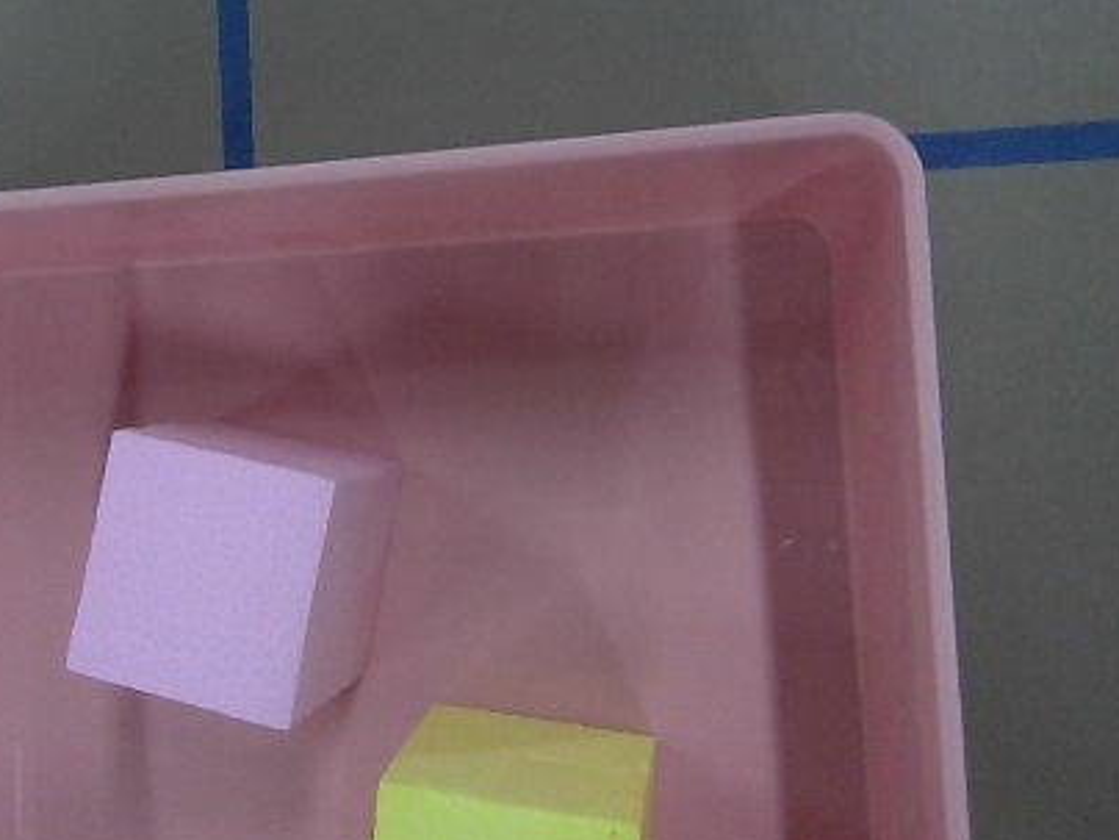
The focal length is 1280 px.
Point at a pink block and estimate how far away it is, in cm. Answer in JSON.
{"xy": [236, 561], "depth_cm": 31.4}
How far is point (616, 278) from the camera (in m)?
0.355
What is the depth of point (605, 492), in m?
0.356
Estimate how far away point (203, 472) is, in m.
0.318
